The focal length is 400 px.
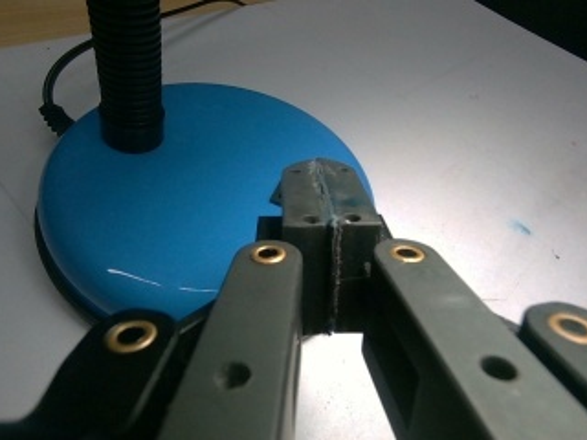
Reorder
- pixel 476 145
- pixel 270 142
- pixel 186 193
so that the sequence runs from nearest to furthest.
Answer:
1. pixel 186 193
2. pixel 270 142
3. pixel 476 145

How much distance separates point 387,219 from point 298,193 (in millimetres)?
118

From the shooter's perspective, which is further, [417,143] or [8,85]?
[417,143]

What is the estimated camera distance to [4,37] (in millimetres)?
240

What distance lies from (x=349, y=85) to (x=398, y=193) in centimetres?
10.5

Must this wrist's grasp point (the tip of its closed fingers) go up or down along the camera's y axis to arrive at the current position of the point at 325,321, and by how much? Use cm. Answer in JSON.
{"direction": "down", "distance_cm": 2.8}

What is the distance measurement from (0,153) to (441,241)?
21.3cm

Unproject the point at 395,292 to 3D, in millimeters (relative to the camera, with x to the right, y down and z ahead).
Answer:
(17, 12, 66)

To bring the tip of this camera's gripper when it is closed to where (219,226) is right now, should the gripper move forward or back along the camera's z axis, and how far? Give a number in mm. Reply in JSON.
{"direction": "forward", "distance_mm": 40}

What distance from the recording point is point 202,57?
26.4cm

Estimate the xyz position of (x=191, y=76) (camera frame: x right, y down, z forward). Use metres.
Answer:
(-0.063, -0.089, 0.247)

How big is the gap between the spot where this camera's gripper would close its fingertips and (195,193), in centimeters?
6.5

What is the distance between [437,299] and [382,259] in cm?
1.5

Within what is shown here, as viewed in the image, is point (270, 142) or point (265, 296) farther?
point (270, 142)

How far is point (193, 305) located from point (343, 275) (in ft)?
0.21

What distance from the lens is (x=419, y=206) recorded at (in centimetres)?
21.7

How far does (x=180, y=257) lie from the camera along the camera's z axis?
13.7 centimetres

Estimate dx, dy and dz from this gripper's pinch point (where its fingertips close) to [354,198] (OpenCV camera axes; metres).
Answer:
(0.010, 0.000, -0.014)

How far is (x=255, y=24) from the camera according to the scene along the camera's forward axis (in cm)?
31.1

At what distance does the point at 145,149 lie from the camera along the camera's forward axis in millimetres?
163

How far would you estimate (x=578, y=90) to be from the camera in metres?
0.37

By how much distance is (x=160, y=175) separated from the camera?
0.16 meters

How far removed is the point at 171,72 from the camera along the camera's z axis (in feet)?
0.80

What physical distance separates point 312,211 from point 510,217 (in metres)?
0.18

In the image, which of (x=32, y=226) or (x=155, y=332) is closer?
(x=155, y=332)

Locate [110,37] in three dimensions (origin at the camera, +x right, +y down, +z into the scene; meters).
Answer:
(-0.059, -0.059, 0.128)

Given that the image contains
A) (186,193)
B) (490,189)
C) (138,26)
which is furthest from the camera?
(490,189)
